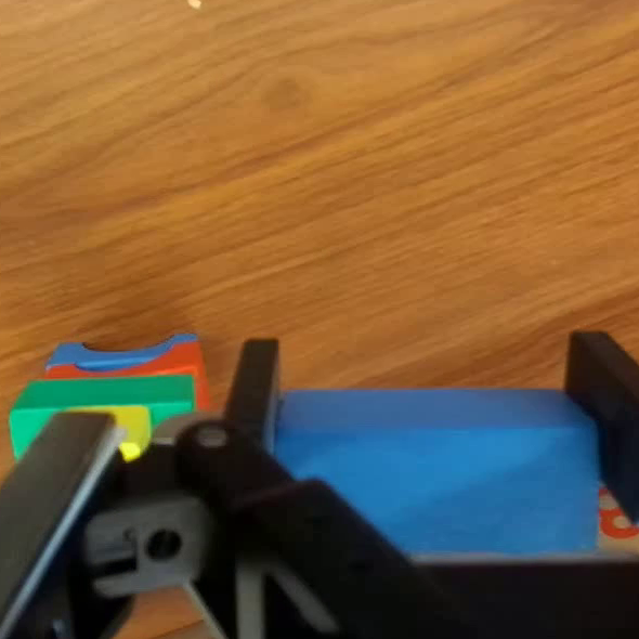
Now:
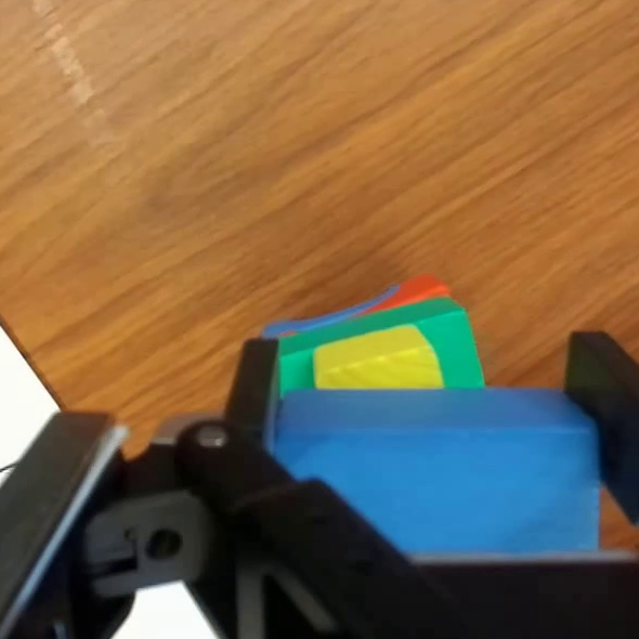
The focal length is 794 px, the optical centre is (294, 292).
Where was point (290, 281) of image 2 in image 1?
[91, 309]
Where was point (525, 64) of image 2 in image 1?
[327, 178]
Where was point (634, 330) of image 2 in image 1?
hidden
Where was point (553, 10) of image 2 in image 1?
[360, 140]
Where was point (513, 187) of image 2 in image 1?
[296, 276]
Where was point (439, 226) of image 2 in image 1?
[227, 293]
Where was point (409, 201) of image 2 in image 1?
[206, 267]
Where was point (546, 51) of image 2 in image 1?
[346, 172]
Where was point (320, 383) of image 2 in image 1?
hidden
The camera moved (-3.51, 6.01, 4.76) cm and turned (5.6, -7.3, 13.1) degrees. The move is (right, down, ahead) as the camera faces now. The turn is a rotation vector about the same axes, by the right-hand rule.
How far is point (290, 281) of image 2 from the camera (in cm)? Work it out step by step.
Same point in image 1: (91, 309)
Lens distortion: small
Corrected for the turn = (91, 309) rotated by (-5.6, 7.3, -13.1) degrees = (211, 419)
Disparity in y = 419 − 281 = 138 px
Pixels from centre = 419 − 292 = 127 px
Depth = (focal length × move down − pixels from centre × move ahead) / disparity = (794 × 6.01 − 127 × 4.76) / 138 = (4771.94 − 604.52) / 138 = 4167.42 / 138 = 30.2 cm
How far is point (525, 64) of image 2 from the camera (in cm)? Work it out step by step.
Same point in image 1: (327, 178)
Lens distortion: small
Corrected for the turn = (327, 178) rotated by (-5.6, 7.3, -13.1) degrees = (410, 239)
Disparity in y = 239 − 64 = 175 px
Pixels from centre = 239 − 292 = -53 px
Depth = (focal length × move down − pixels from centre × move ahead) / disparity = (794 × 6.01 − (-53) × 4.76) / 175 = (4771.94 − (-252.28)) / 175 = 5024.22 / 175 = 28.7 cm
